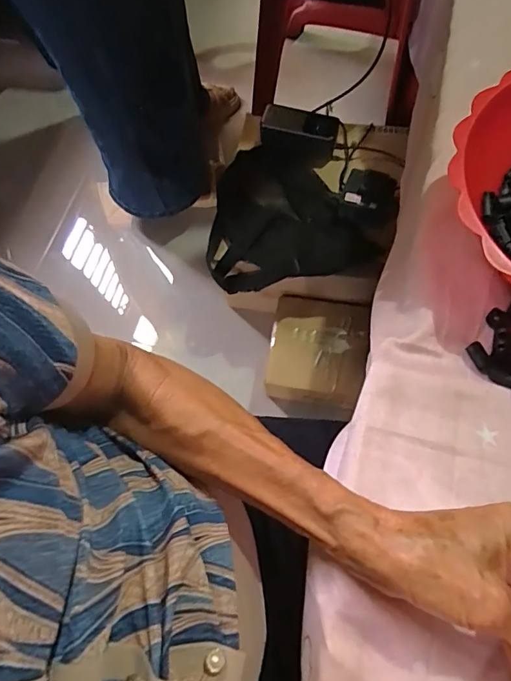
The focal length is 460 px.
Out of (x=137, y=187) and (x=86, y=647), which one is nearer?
(x=86, y=647)

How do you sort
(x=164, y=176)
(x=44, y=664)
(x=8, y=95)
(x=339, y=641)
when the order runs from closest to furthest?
(x=44, y=664), (x=339, y=641), (x=164, y=176), (x=8, y=95)

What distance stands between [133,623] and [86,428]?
0.130 metres

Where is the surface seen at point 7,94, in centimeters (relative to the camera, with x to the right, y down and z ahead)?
(-62.8, -62.8, 117.2)

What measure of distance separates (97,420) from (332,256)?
488 millimetres

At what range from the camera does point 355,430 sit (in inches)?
13.10

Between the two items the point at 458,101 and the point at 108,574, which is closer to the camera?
the point at 108,574

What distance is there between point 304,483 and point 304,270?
484 mm

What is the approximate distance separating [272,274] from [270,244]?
0.202ft

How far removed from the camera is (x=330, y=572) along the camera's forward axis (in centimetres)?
31.1

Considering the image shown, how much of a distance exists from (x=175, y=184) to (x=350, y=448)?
2.385 ft

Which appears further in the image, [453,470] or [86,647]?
[453,470]

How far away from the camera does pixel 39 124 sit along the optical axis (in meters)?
1.150

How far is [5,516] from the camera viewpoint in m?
0.219

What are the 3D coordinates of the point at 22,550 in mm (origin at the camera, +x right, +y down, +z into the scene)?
(-104, 93, 221)

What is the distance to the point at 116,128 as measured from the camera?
766 mm

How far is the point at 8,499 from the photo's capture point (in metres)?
0.223

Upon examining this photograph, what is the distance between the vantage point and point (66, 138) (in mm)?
1162

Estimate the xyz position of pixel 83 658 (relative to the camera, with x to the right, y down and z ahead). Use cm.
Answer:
(-7.8, 14.6, 22.8)

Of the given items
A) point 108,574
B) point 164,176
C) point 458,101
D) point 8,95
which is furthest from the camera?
point 8,95

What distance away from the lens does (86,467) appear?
28.9 cm

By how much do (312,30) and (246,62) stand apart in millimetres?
196

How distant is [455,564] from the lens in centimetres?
23.8
